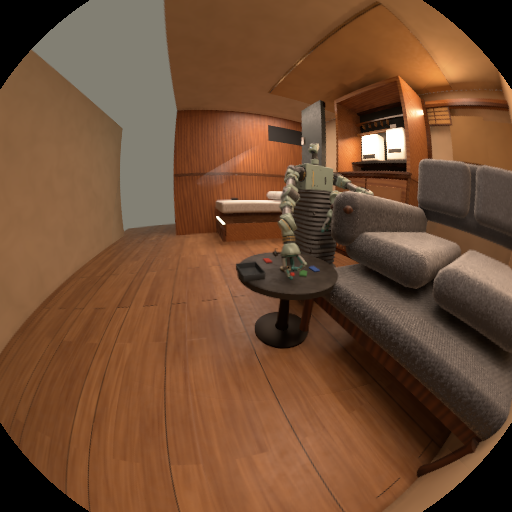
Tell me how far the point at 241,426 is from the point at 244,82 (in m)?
3.769

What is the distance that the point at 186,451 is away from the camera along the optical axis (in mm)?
381

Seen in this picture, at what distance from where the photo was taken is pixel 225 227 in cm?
303.7

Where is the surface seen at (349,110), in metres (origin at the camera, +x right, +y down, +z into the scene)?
(1.593, -2.479, 2.154)

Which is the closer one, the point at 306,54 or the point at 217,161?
the point at 306,54

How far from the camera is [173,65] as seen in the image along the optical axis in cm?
131.1

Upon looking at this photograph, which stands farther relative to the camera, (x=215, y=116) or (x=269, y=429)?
(x=215, y=116)

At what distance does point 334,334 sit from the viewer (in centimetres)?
108.0

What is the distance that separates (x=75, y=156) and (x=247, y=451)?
11.876 ft

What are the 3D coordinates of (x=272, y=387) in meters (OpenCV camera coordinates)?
(0.080, 0.639, 0.734)

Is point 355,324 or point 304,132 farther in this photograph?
point 304,132

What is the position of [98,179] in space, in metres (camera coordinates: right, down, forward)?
(-2.946, -1.431, 2.336)

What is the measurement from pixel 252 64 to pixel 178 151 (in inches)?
89.35

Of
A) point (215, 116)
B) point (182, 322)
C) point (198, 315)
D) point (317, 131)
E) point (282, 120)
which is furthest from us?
point (282, 120)

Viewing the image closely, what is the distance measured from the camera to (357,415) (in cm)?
51.8

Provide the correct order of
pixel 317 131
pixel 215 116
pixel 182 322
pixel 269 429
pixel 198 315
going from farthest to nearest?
1. pixel 215 116
2. pixel 317 131
3. pixel 198 315
4. pixel 182 322
5. pixel 269 429

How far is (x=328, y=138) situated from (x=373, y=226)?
3.735 meters

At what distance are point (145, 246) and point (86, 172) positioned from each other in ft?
5.829

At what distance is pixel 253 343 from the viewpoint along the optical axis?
40.66 inches

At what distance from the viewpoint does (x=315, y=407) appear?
606mm

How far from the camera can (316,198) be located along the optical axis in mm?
1198

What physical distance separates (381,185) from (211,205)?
3.166 metres

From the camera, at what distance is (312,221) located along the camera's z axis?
1.259 metres
